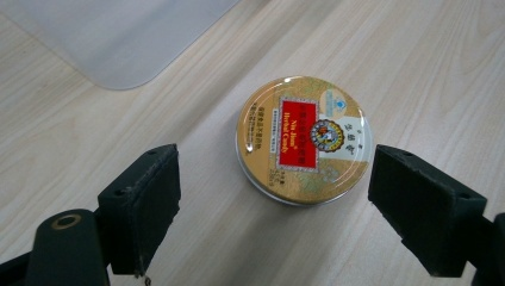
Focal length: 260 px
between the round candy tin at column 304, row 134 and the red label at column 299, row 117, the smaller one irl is the red label.
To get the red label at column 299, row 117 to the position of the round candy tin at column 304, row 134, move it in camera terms 2mm right, 9mm down and 3mm back.
